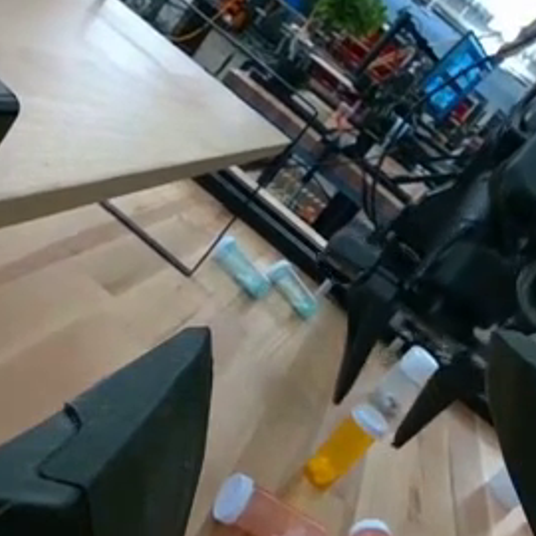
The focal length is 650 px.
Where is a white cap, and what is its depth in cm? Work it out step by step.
Pixel: (235, 493)
Opposite edges: (220, 522), (244, 474)
Apparent span = sqrt((244 - 220)^2 + (522 - 474)^2) = 54 px
Physical span ≈ 2.7 cm
Depth = focal length * physical span / apparent span = 650 * 2.7 / 54 = 32.5 cm
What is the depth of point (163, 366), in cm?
8.8
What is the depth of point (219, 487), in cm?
36.2
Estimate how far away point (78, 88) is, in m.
0.273
